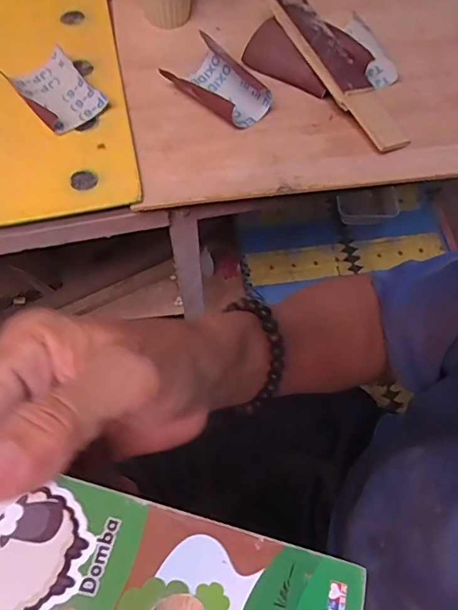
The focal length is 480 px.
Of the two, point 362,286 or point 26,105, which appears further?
point 26,105

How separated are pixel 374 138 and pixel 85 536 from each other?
0.48 m

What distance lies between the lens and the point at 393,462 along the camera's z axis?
344mm

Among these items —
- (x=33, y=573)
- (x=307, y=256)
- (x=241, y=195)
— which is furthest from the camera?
(x=307, y=256)

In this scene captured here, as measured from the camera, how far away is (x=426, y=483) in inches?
11.54

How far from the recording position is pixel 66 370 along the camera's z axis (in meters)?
0.19

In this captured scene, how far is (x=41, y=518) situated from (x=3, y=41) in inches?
23.84

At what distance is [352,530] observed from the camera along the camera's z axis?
384 millimetres

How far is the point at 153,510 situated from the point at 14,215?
0.39 metres

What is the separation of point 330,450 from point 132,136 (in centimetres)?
38.2

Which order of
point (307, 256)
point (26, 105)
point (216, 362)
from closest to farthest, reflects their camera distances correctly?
point (216, 362) → point (26, 105) → point (307, 256)

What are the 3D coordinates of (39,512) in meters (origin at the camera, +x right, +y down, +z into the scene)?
(-0.061, 0.067, 0.154)

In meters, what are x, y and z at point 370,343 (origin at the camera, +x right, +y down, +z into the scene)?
(0.107, 0.030, 0.352)

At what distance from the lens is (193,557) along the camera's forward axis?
0.532 ft

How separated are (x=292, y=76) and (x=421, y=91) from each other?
15.3 cm

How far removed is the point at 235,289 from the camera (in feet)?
3.04

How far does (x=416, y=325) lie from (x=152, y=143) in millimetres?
341

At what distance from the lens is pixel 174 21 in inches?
24.08

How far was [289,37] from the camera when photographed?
55.2 cm

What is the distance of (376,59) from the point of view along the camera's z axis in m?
0.56

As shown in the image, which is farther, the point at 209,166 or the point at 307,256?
the point at 307,256

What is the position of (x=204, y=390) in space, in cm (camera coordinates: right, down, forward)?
(-1.1, 4.0, 22.0)
